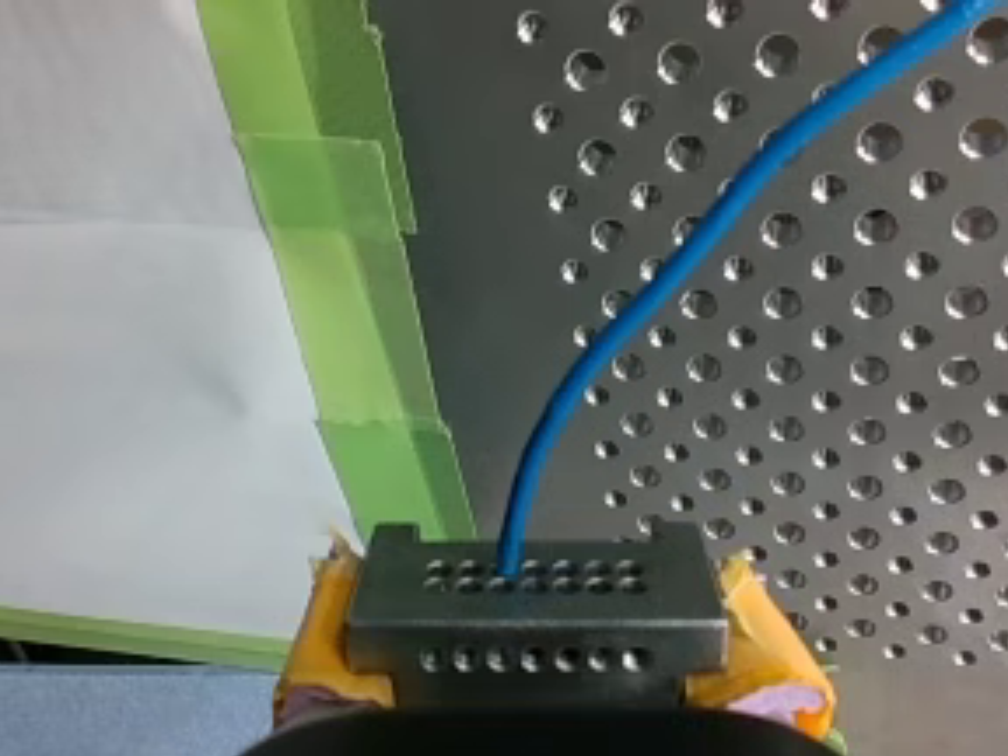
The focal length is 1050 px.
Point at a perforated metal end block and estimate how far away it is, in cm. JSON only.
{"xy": [586, 635], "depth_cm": 11.2}
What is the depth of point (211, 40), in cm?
25.1
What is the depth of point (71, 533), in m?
0.42
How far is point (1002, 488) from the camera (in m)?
0.28
